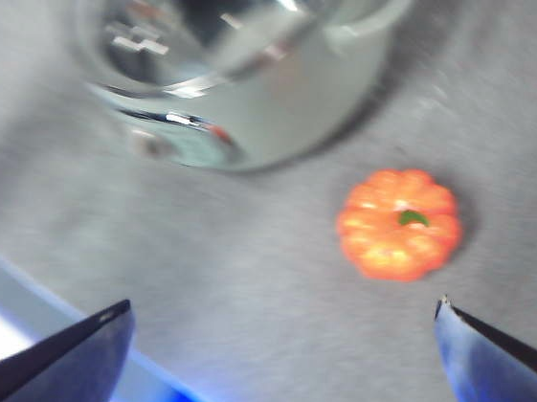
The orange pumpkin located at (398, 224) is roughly 8.2 cm across.
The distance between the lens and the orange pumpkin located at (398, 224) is 29.0 cm.
